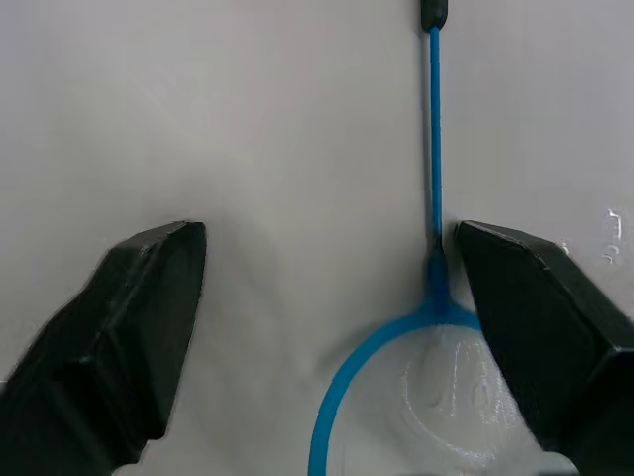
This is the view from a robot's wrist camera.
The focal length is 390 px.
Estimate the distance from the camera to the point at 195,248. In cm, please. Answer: About 8.6cm
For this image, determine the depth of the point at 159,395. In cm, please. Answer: About 6.7cm
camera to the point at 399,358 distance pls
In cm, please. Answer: About 10.3cm
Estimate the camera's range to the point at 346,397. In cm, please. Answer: About 10.3cm
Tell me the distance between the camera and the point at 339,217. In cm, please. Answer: About 10.0cm
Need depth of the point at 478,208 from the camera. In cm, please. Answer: About 10.2cm
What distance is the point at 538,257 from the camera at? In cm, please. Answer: About 6.9cm
